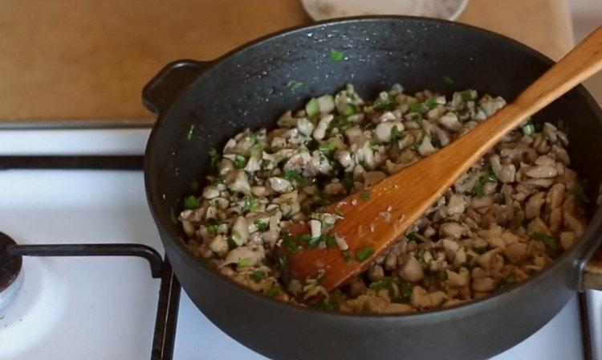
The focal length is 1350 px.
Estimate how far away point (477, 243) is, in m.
0.80
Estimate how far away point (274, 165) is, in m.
0.85
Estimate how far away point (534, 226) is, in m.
0.80
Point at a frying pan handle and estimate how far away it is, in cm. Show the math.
Location: (171, 83)
Endpoints: (144, 104), (211, 62)
Span in pixels = sqrt((211 - 144)**2 + (104 - 62)**2) = 79 px
True span ~ 4.9 cm
Depth = focal length * true span / span in pixels = 1350 * 4.9 / 79 = 83.7 cm
